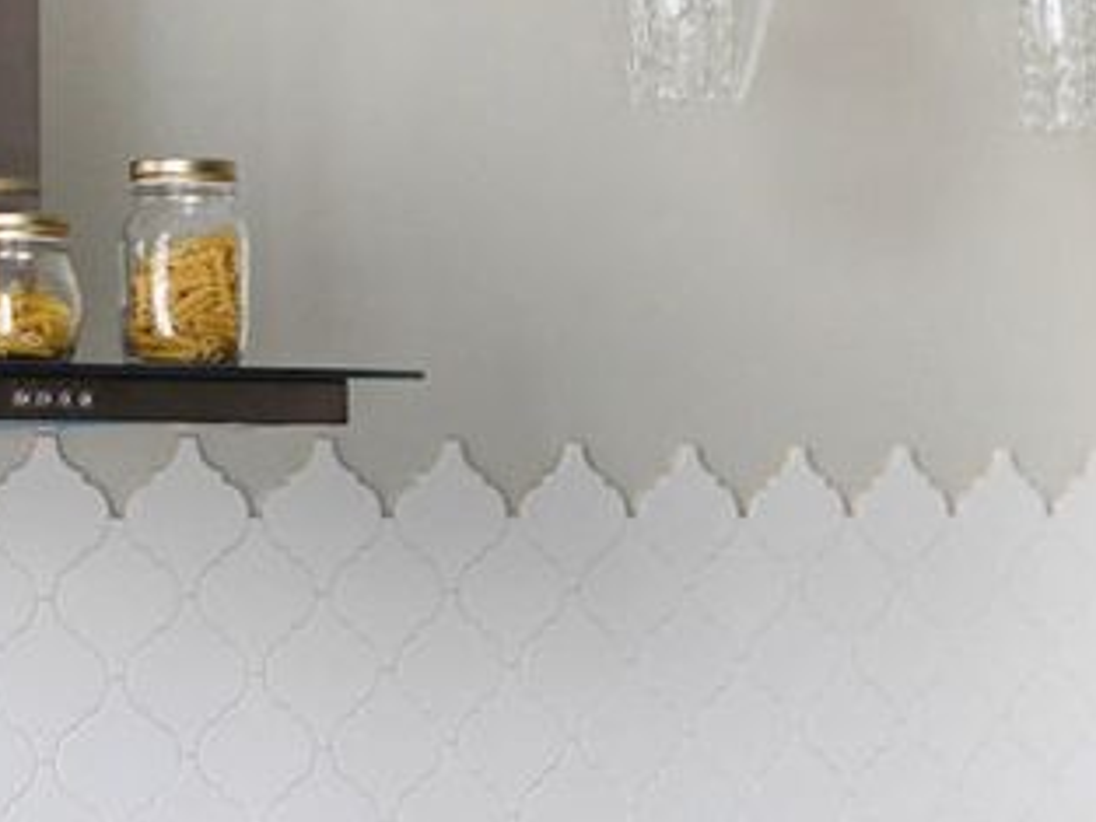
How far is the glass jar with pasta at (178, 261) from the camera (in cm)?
256.1
